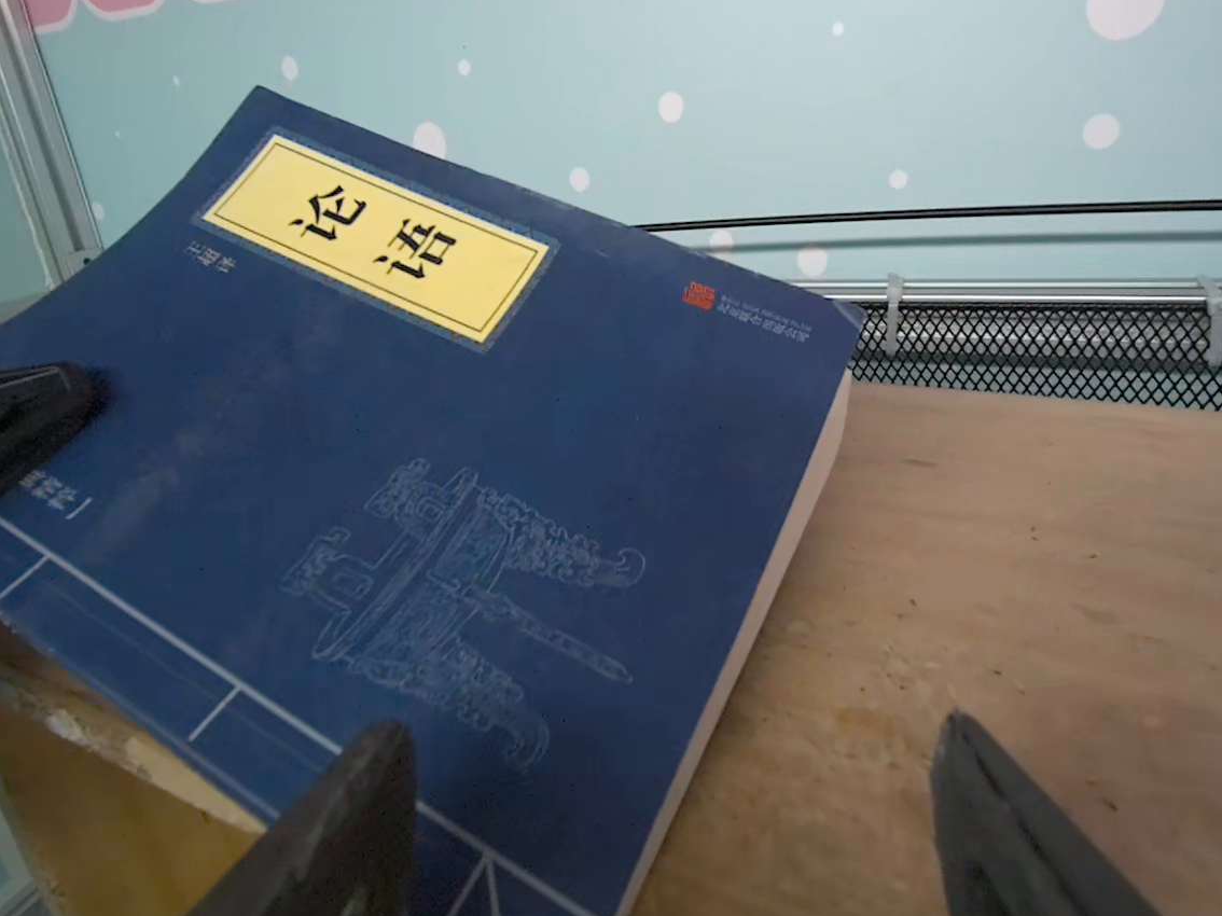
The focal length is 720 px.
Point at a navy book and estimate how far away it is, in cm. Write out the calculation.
Position in the image: (441, 477)
Opposite edges: (216, 783), (493, 178)
Size in the image = √((493 - 216)² + (783 - 178)²) = 665 px
True size ≈ 13.3 cm
Depth = focal length × true size / size in the image = 720 × 13.3 / 665 = 14.4 cm
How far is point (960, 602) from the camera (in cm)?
15.5
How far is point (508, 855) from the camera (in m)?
0.107
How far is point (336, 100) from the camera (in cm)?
52.2
